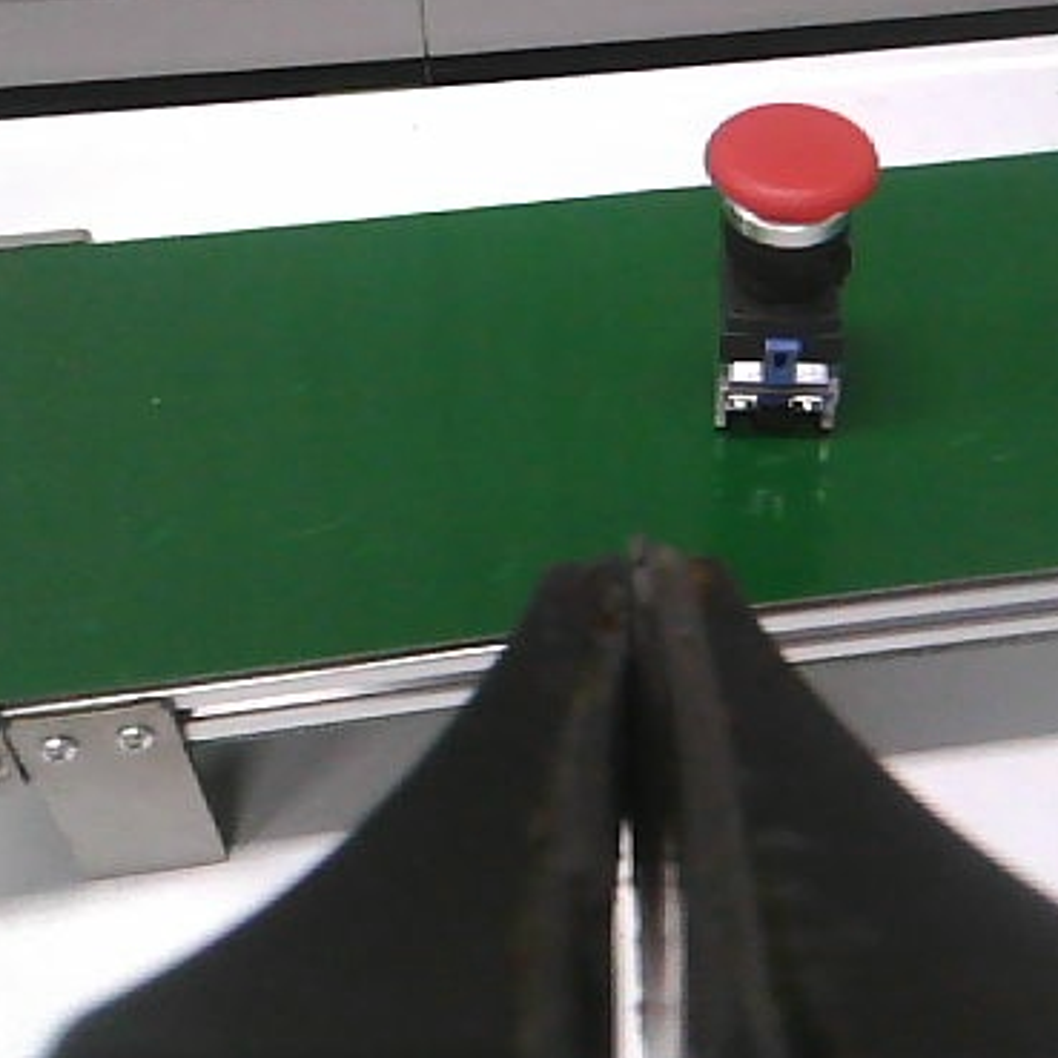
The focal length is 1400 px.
### the red button, width
(A) 23 millimetres
(B) 36 millimetres
(C) 58 millimetres
B

### How far from the camera would you say the green conveyor belt is?
(A) 341 millimetres
(B) 688 millimetres
(C) 1392 millimetres
A

